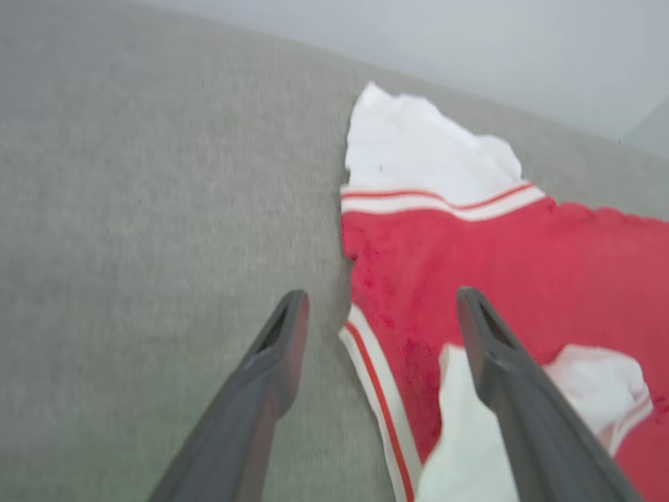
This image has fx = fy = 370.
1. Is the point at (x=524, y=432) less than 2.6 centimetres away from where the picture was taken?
no
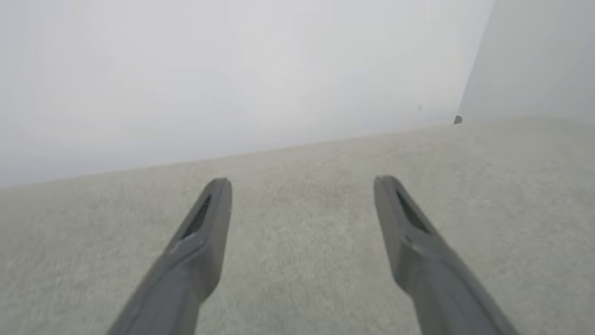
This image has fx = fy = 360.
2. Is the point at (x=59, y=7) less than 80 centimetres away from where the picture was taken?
yes
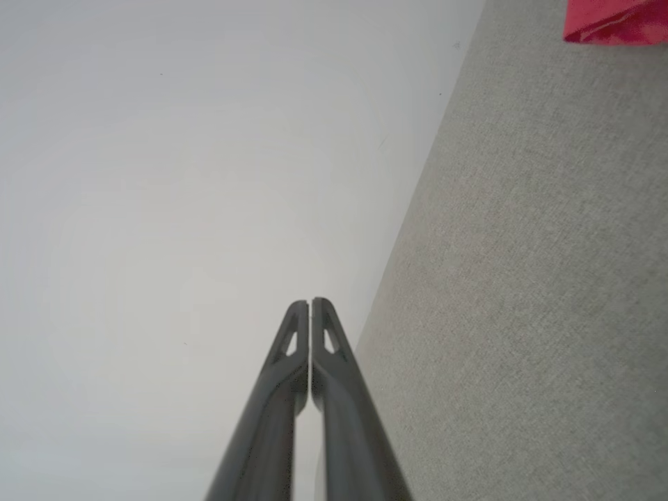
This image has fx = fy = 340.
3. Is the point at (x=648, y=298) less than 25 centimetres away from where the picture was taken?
yes
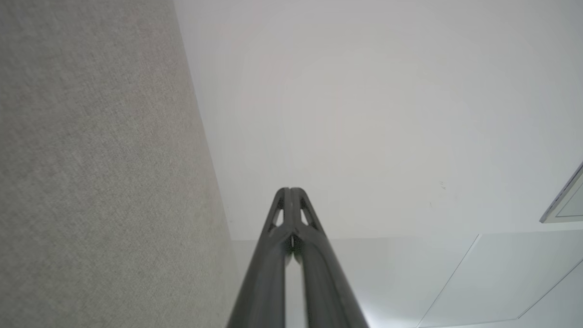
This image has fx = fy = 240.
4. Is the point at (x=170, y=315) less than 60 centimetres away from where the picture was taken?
yes
